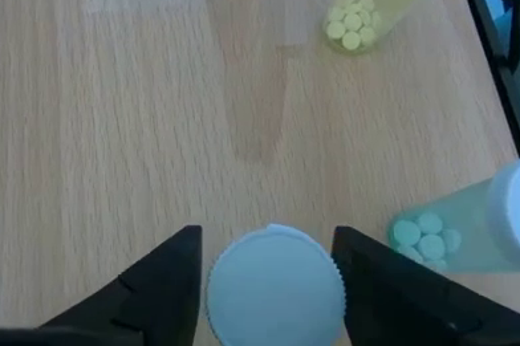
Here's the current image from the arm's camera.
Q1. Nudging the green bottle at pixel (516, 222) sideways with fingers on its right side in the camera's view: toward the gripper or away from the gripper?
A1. toward the gripper

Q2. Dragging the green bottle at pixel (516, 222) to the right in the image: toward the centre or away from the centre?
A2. away from the centre

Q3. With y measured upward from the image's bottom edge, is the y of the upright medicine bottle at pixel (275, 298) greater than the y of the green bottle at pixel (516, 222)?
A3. no

